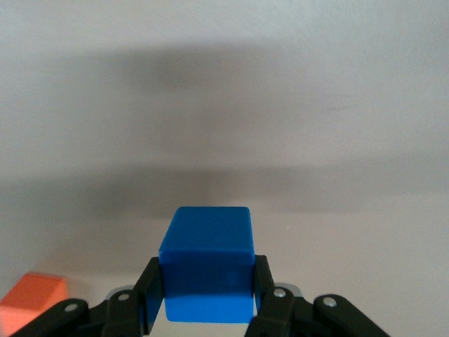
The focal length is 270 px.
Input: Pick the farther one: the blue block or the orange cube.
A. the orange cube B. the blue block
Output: A
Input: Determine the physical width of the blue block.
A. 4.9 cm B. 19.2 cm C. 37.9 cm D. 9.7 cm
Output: A
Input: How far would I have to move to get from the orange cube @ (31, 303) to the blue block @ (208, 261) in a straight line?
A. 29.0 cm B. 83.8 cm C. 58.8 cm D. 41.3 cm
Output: A
